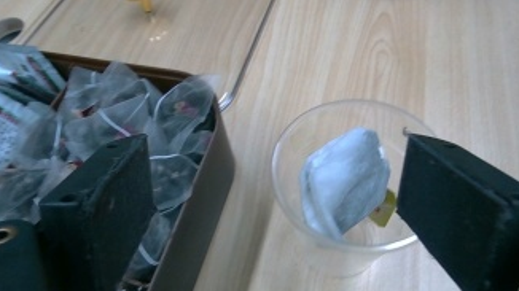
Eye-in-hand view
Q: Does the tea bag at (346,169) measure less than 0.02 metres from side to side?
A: no
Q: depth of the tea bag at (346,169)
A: 0.149 metres
